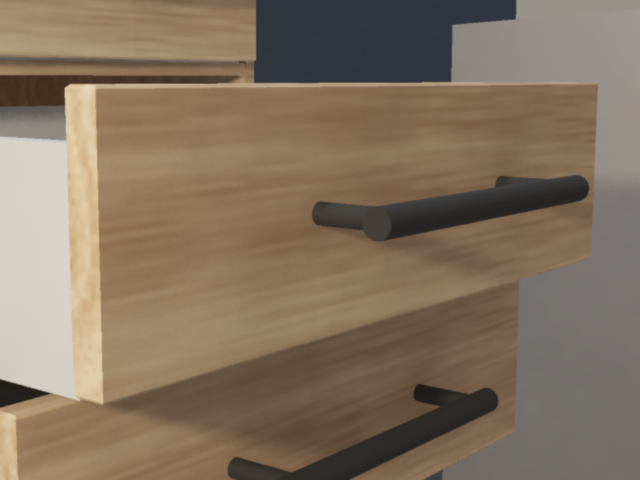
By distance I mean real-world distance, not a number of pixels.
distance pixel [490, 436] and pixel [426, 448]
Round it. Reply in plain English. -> Estimated: 6cm.
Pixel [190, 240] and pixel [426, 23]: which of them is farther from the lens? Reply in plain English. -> Pixel [426, 23], it's more distant.
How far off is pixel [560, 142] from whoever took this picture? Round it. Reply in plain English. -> Maybe 51cm.
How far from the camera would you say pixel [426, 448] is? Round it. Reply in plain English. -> I'd say 51cm.
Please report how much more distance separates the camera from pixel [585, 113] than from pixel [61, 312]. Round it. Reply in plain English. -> Depth difference is 22cm.
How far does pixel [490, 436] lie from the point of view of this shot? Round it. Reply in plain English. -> Depth: 56cm.
